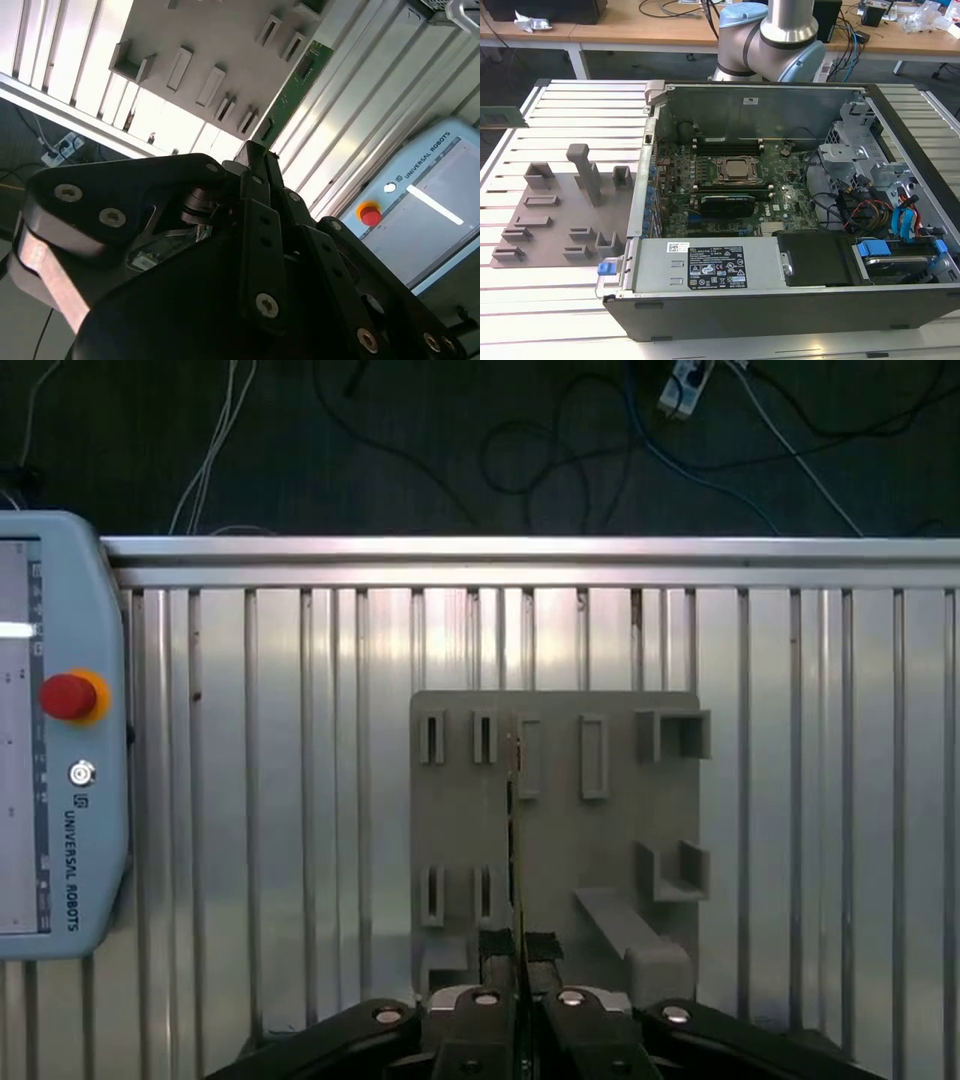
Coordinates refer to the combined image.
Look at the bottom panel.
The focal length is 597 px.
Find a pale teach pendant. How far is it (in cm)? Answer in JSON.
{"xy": [54, 736], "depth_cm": 38.4}
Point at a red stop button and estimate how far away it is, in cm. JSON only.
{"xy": [66, 692], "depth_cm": 36.5}
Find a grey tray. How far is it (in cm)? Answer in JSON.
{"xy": [562, 838], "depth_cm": 42.2}
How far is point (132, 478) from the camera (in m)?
1.243
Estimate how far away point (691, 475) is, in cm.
127.0
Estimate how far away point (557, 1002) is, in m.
0.110
